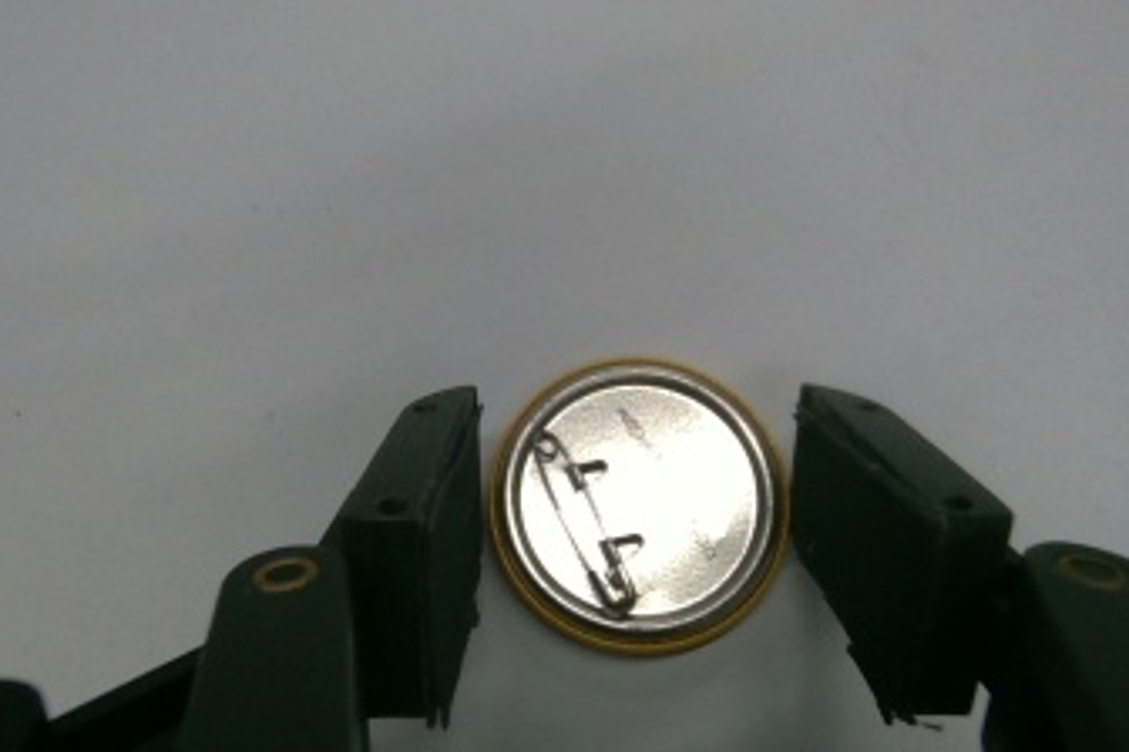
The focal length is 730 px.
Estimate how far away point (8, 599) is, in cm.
10.9
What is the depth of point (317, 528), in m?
0.11
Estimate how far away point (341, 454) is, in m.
0.12
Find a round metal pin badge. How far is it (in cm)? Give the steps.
Pixel: (636, 478)
Opposite edges: (492, 506), (784, 506)
Apparent size = 784 - 492 = 292 px
Actual size ~ 4.3 cm
Depth = focal length * actual size / apparent size = 730 * 4.3 / 292 = 10.8 cm
